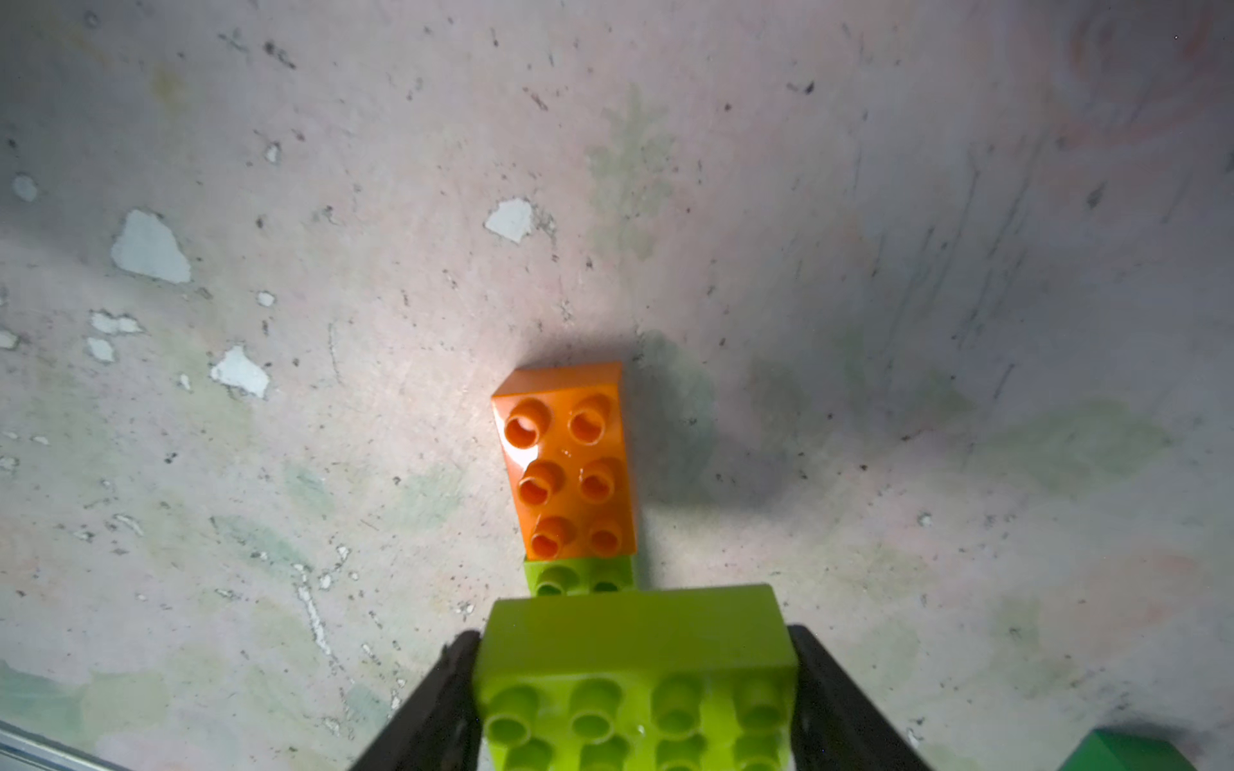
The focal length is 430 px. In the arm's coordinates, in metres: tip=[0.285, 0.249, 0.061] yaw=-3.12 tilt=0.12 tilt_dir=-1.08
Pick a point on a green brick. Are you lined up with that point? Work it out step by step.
Green brick: pixel (614, 681)
Where the gripper would land: (625, 644)
Error right in the image ≈ -0.001 m
Error up in the image ≈ 0.012 m, after correcting for the viewing angle (in raw pixels, the point is below the landing spot)
Image right, in the arm's axes = (cos(yaw), sin(yaw)) = (cos(-3.12), sin(-3.12)) = (-1.000, -0.022)
Image up, in the arm's axes = (-sin(yaw), cos(yaw)) = (0.022, -1.000)
Move = error right × image right + error up × image up = -0.001 × (-1.000, -0.022) + 0.012 × (0.022, -1.000) = (0.001, -0.012) m
Goal = tip + move = (0.285, 0.249) + (0.001, -0.012) = (0.286, 0.237) m
Length of the move = √(0.001² + (-0.012)²) = 0.012 m
Lined up (within 0.02 m)? 0.012 < 0.02, so yes
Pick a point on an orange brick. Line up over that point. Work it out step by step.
Orange brick: pixel (554, 408)
Where the gripper would land: (625, 644)
Error right in the image ≈ -0.018 m
Error up in the image ≈ 0.042 m
Image right, in the arm's axes = (cos(yaw), sin(yaw)) = (cos(-3.12), sin(-3.12)) = (-1.000, -0.022)
Image up, in the arm's axes = (-sin(yaw), cos(yaw)) = (0.022, -1.000)
Move = error right × image right + error up × image up = -0.018 × (-1.000, -0.022) + 0.042 × (0.022, -1.000) = (0.019, -0.042) m
Goal = tip + move = (0.285, 0.249) + (0.019, -0.042) = (0.304, 0.207) m
Length of the move = √(0.019² + (-0.042)²) = 0.046 m
Lined up to begin with (within 0.02 m)? 0.046 ≥ 0.02, so no
